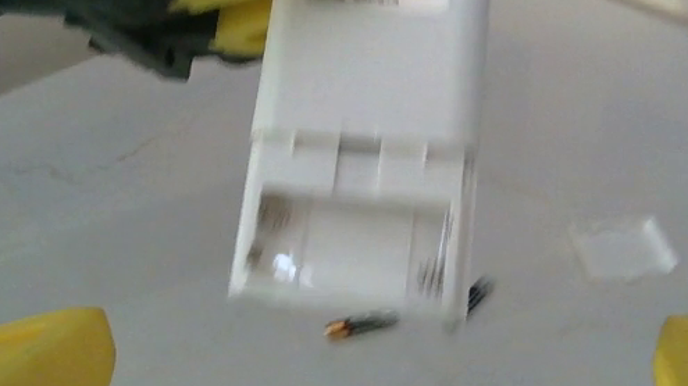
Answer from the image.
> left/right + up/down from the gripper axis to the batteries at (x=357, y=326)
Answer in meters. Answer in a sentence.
In the tool frame, pointing the fingers straight at the batteries at (x=357, y=326) calls for a shift of 0.014 m left and 0.174 m down.
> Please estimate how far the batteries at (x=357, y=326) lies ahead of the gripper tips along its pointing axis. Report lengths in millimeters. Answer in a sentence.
The approach depth from the fingertips to the batteries at (x=357, y=326) is about 174 mm.
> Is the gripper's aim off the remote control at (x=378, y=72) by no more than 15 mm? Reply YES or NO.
NO
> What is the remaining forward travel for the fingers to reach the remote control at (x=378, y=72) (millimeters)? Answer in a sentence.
Moving straight along its axis, the tool tip reaches the level of the remote control at (x=378, y=72) after 50 mm.
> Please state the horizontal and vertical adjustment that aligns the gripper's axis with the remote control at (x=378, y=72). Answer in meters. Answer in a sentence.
The alignment correction needed for the remote control at (x=378, y=72) in the gripper's frame is 0.001 m left and 0.030 m up.
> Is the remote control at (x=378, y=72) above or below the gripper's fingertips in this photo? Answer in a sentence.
In the photo, the remote control at (x=378, y=72) is above the gripper's fingertips.
